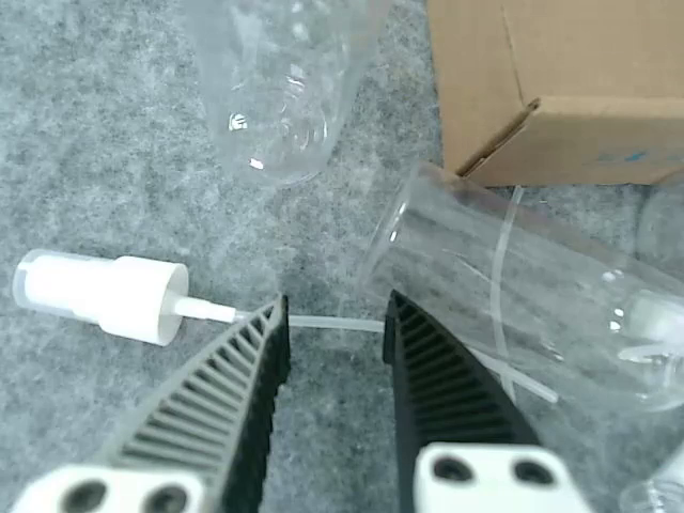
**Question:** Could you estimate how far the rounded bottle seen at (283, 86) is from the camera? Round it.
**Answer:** Maybe 18 cm.

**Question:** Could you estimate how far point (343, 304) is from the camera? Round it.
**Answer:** Maybe 17 cm.

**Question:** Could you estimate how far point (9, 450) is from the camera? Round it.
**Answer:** Maybe 15 cm.

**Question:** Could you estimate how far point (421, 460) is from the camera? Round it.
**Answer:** Maybe 8 cm.

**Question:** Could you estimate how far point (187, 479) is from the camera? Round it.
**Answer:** Maybe 7 cm.

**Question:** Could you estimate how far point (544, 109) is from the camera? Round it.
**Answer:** Maybe 12 cm.

